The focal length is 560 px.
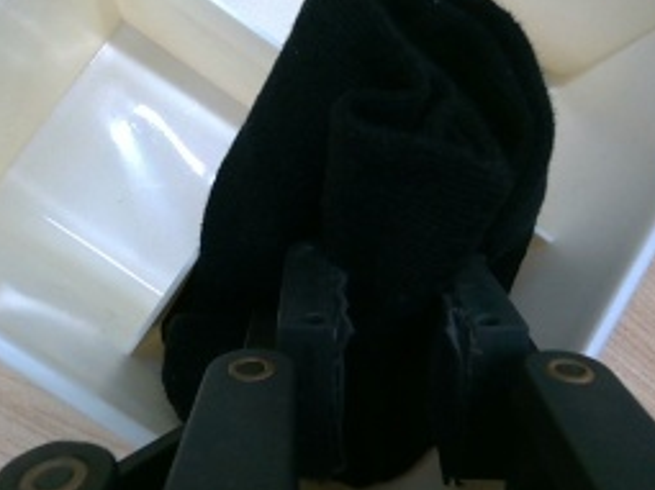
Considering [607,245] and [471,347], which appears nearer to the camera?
[471,347]

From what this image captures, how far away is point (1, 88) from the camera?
118mm

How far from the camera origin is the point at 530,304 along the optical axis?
9.0 cm

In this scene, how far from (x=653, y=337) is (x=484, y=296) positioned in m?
0.12

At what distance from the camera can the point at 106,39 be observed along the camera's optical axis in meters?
0.15

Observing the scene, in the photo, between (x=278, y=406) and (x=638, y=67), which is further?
(x=638, y=67)

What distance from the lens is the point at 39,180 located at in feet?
0.47

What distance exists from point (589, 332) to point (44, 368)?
73 millimetres

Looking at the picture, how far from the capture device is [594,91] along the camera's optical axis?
148mm

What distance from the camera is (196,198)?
0.494 ft

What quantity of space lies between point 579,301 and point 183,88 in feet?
0.37

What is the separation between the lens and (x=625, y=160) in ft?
0.35

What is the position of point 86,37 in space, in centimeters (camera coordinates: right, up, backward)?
(-6.0, 5.2, -13.8)

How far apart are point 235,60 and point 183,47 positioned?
0.072 feet

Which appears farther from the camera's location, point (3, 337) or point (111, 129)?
point (111, 129)

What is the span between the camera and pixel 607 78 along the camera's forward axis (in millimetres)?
146

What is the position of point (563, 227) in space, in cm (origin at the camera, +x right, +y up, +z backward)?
(4.6, 0.4, -10.9)
